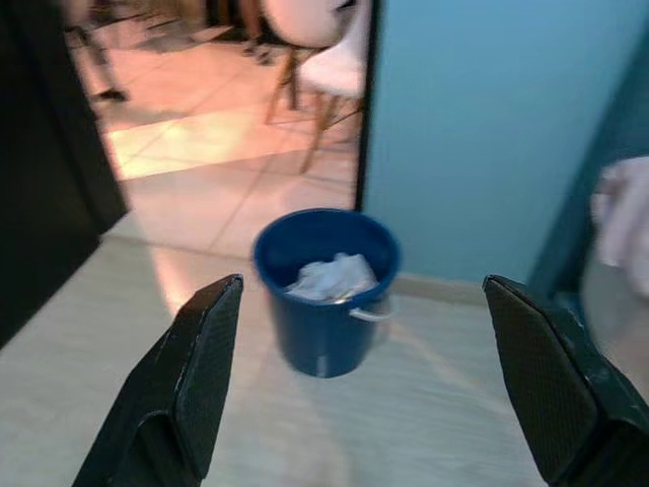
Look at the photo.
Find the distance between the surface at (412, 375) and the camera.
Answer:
The depth at the surface at (412, 375) is 93.1 centimetres.
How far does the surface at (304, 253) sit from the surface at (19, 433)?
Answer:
The distance separating the surface at (19, 433) and the surface at (304, 253) is roughly 67.3 centimetres.
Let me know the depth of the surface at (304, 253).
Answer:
The camera sees the surface at (304, 253) at a depth of 100.0 centimetres.
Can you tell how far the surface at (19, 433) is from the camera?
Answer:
The surface at (19, 433) is at a depth of 81.3 centimetres.
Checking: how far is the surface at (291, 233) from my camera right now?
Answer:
The range from the camera to the surface at (291, 233) is 93.8 centimetres.
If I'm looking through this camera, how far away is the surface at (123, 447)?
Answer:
Measured from the camera, the surface at (123, 447) is 6.1 centimetres away.
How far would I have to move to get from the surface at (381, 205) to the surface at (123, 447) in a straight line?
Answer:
The surface at (123, 447) lies at a distance from the surface at (381, 205) of about 97.2 centimetres.
